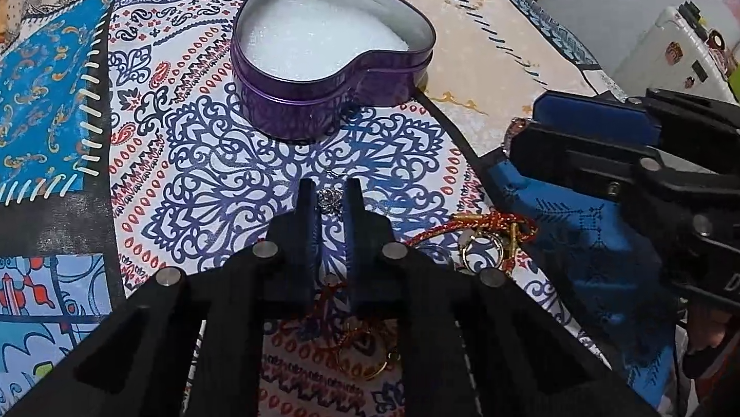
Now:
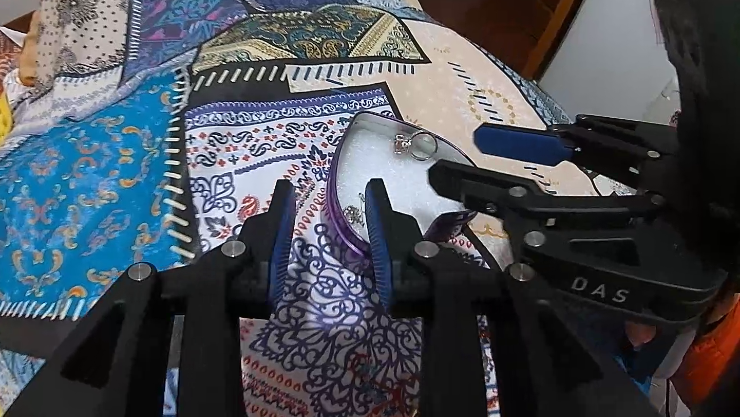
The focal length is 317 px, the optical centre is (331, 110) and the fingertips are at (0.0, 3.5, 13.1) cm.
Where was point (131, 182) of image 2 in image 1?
[62, 75]
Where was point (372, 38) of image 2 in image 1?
out of view
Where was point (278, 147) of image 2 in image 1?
[199, 15]
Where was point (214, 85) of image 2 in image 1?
out of view
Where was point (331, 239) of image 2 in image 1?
[239, 97]
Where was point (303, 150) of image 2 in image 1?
[226, 16]
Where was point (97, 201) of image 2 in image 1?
[29, 98]
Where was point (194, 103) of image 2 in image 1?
out of view
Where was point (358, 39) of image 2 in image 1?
out of view
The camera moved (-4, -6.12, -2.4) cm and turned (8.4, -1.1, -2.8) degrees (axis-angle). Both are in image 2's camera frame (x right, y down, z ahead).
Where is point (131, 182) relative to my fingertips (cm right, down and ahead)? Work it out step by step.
In image 1: (62, 75)
Lens distortion: too large to triangulate
Estimated depth ≈ 18.4 cm
Right of the camera ≈ -13.9 cm
Down from the camera ≈ 5.0 cm
From the fingertips = (right, down, depth) - fingertips = (-13.9, 5.0, 18.4) - (0.0, 3.5, 13.1) = (-13.9, 1.5, 5.3) cm
Between the fingers? no
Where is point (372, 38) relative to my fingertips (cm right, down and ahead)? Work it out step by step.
In image 1: out of view, so can't triangulate
Estimated depth ≈ 31.5 cm
Right of the camera ≈ 4.2 cm
Down from the camera ≈ -7.3 cm
From the fingertips = (right, down, depth) - fingertips = (4.2, -7.3, 31.5) - (0.0, 3.5, 13.1) = (4.2, -10.8, 18.4) cm
Between the fingers? no
